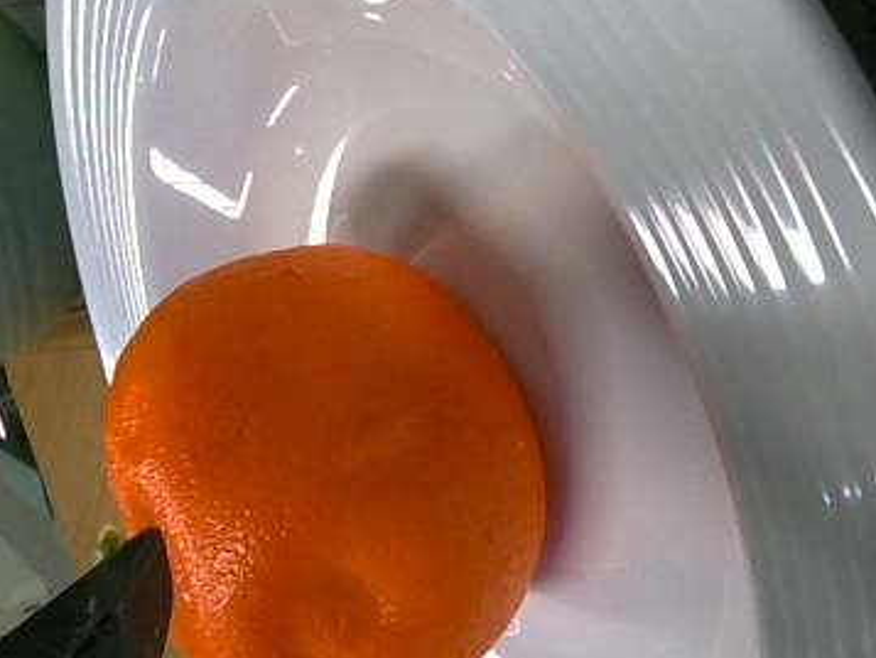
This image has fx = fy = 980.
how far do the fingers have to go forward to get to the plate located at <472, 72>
Roughly 5 cm
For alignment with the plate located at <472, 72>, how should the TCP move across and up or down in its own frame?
Left by 1 cm, up by 4 cm
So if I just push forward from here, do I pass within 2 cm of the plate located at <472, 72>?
No
